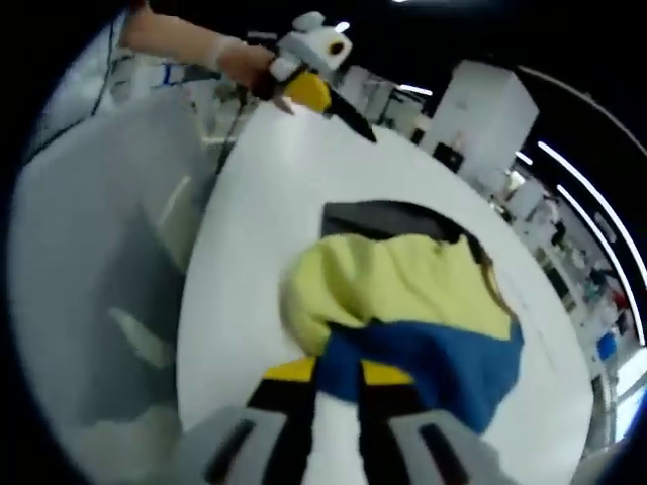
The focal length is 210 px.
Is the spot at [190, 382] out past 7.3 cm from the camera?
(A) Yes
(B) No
(A)
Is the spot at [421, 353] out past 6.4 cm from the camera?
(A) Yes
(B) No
(A)
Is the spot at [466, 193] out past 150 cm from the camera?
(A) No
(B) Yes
(A)
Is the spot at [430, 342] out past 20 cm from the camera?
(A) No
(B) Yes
(A)
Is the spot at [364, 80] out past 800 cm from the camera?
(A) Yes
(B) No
(B)
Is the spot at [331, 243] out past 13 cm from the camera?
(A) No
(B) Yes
(B)
